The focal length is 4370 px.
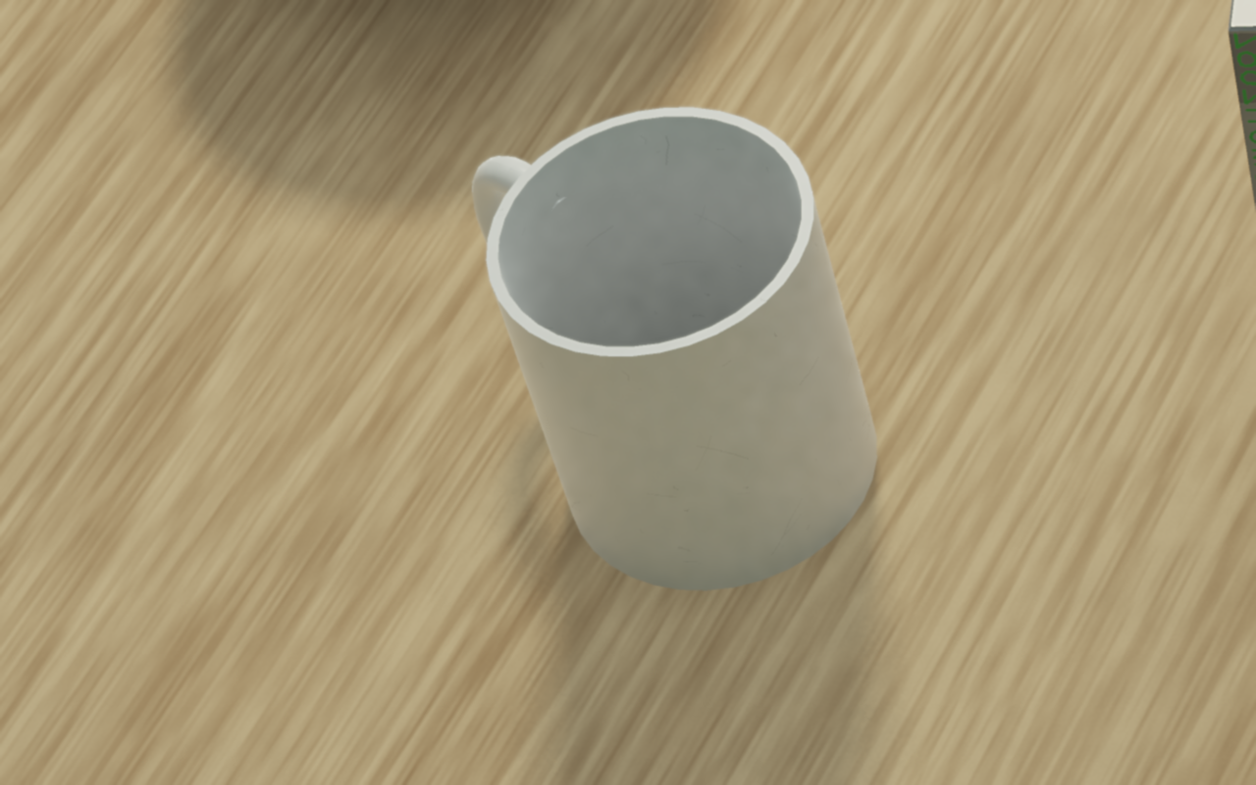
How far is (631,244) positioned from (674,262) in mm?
15

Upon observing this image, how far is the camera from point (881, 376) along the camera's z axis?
3.863 feet

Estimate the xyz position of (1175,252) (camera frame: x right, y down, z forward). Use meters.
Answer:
(0.148, -0.038, 1.184)

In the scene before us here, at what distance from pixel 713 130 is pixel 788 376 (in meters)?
0.071

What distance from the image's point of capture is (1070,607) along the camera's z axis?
1.113m

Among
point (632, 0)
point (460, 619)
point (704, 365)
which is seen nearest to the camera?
point (704, 365)

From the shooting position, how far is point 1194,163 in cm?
120.4

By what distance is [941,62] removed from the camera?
1.250 meters

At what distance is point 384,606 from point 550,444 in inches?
2.69

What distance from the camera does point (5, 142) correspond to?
131.1 centimetres

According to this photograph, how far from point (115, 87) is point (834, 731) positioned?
1.135 feet

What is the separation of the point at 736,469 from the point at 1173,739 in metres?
0.129

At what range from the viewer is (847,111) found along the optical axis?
4.084 ft

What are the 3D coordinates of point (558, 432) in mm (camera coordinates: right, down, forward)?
(-18, 10, 1118)

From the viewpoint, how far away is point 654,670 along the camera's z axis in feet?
3.703

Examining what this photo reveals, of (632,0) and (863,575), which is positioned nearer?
(863,575)

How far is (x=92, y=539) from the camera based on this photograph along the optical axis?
1200mm

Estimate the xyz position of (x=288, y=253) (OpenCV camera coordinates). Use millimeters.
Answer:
(-97, -40, 1255)

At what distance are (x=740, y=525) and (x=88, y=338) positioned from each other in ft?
0.750

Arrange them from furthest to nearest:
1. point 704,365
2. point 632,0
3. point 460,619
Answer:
point 632,0 > point 460,619 > point 704,365

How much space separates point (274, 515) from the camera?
119.1cm
